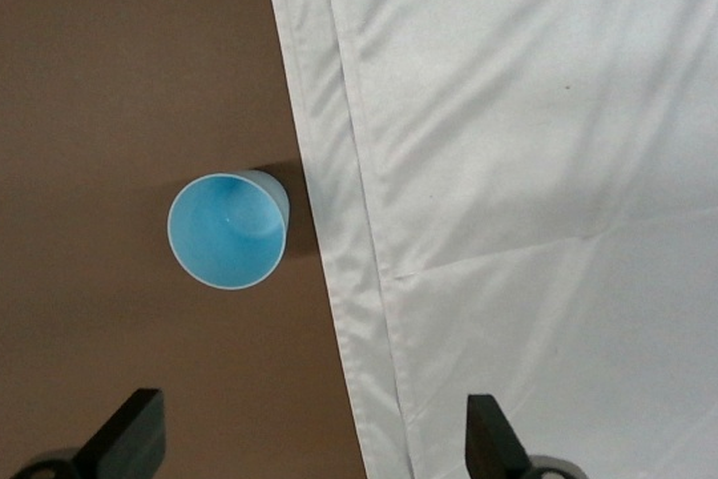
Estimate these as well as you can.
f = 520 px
**Operator check: the cloth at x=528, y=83 left or right of TCP?**
Right.

**Sideways adjustment for the blue cup, in m?**
Left: 0.086 m.

**Compute the depth of the blue cup in camera coordinates. (in m)**
0.410 m.

**in gripper frame, up/down to the blue cup, in m?**
Up: 0.042 m.

**find the forward offset of the cloth from the fingertips along the tool axis
(in m)**
0.225 m.

